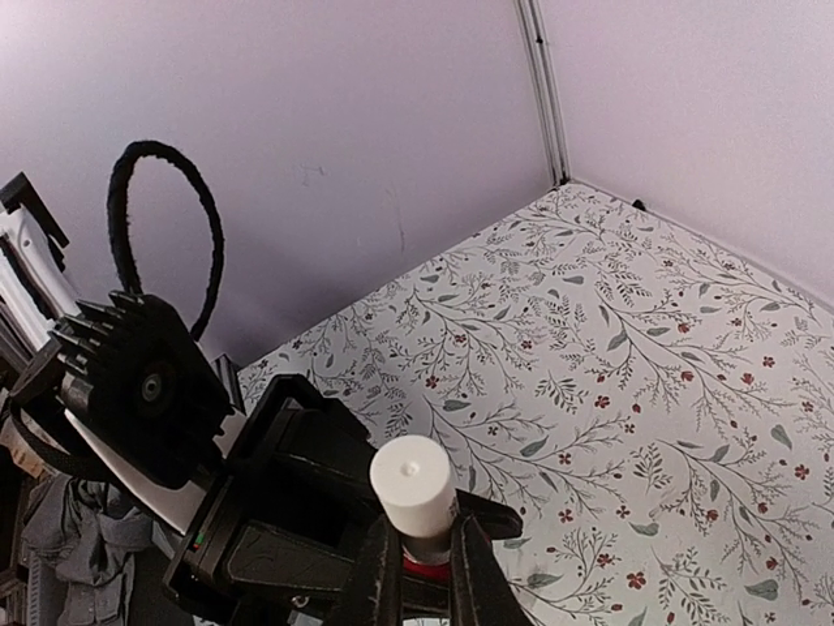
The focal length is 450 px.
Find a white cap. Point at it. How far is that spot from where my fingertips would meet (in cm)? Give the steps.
Where the fingertips would meet: at (424, 538), depth: about 9.3 cm
White cap: at (409, 468), depth: about 7.6 cm
Ahead = object depth - fingertip depth = 7.6 - 9.3 = -1.7 cm
Right of the fingertips: about -0.3 cm
Down from the fingertips: about -2.4 cm
Total distance = sqrt(ahead^2 + right^2 + down^2) = sqrt((-1.7)^2 + (-0.3)^2 + (-2.4)^2) = 3.0 cm
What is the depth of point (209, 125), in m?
0.543
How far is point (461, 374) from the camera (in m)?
0.540
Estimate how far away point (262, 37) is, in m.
0.512
